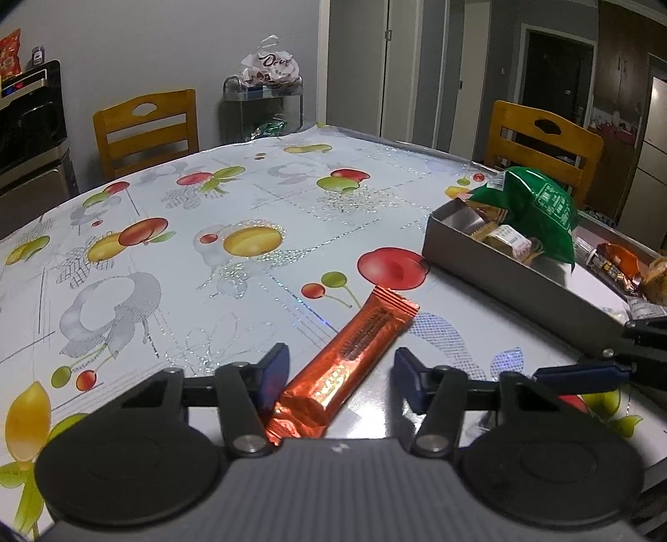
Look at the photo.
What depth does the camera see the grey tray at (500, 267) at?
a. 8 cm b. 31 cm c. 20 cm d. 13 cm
c
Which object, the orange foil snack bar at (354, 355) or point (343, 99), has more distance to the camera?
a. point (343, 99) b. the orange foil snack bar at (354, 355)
a
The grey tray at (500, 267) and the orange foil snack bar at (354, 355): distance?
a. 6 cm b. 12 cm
b
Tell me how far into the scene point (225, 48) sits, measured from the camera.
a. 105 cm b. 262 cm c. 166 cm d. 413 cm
a
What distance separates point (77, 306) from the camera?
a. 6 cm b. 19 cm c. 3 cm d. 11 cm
b
